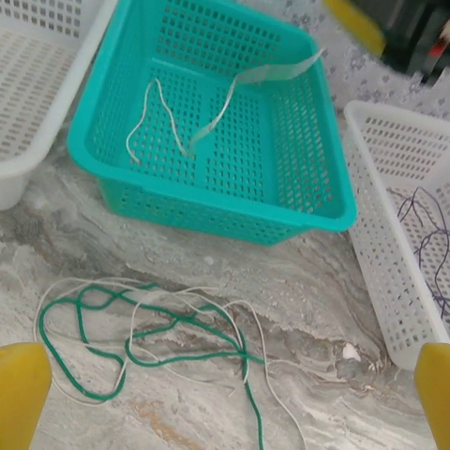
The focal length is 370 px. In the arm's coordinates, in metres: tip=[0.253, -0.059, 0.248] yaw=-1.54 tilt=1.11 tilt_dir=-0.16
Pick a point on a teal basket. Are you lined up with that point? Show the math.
Teal basket: pixel (316, 220)
Where the gripper would land, going straight down: (122, 446)
Offset right in the image ≈ 0.128 m
Offset up in the image ≈ 0.168 m
Image right, in the arm's axes = (cos(yaw), sin(yaw)) = (cos(-1.54), sin(-1.54)) = (0.031, -1.000)
Image up, in the arm's axes = (-sin(yaw), cos(yaw)) = (1.000, 0.031)
Move = offset right · image right + offset up · image up = 0.128 · (0.031, -1.000) + 0.168 · (1.000, 0.031) = (0.172, -0.123) m
Target = tip + move = (0.253, -0.059) + (0.172, -0.123) = (0.425, -0.182) m
Distance to move = √(0.172² + (-0.123)²) = 0.211 m
Lined up (within 0.02 m)? 0.211 ≥ 0.02, so no
